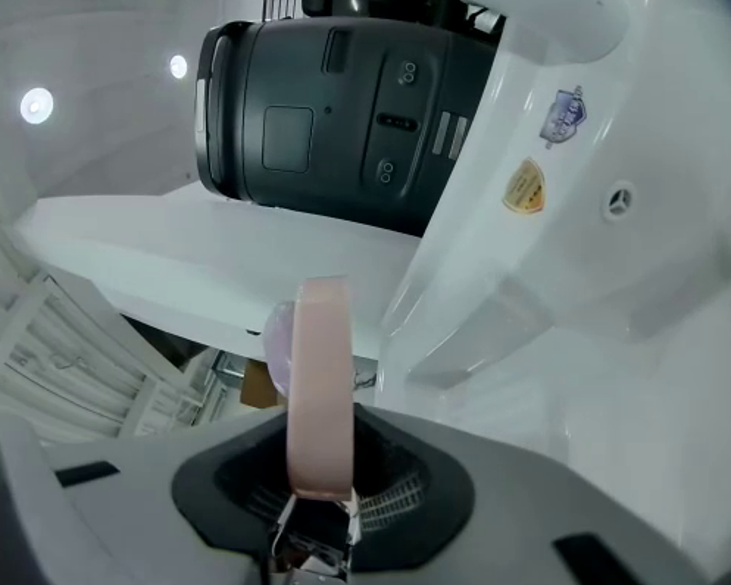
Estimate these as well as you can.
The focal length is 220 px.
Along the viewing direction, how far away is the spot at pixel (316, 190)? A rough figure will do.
54 centimeters.
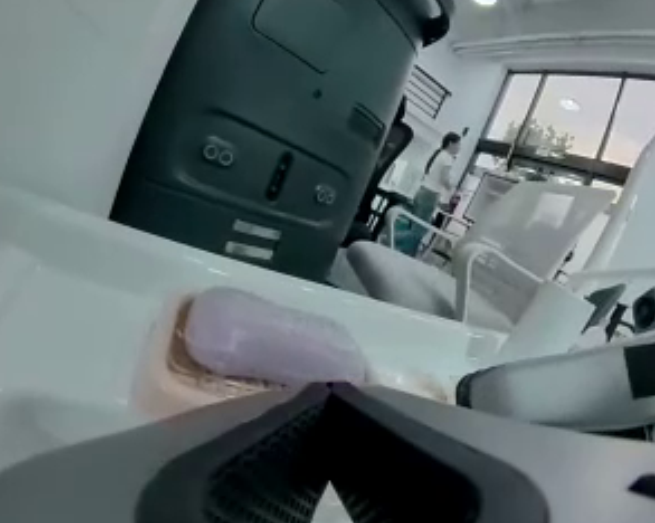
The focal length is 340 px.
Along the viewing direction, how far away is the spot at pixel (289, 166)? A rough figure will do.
56 centimeters.
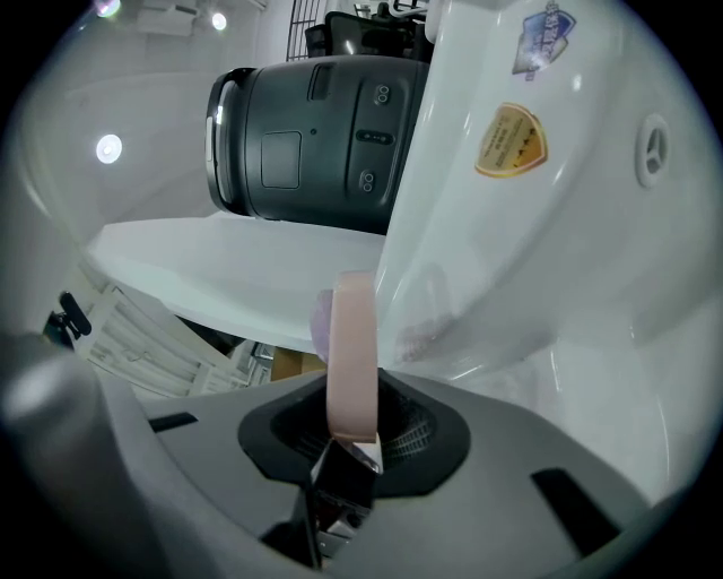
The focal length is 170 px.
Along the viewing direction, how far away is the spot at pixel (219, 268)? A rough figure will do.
31 centimeters.
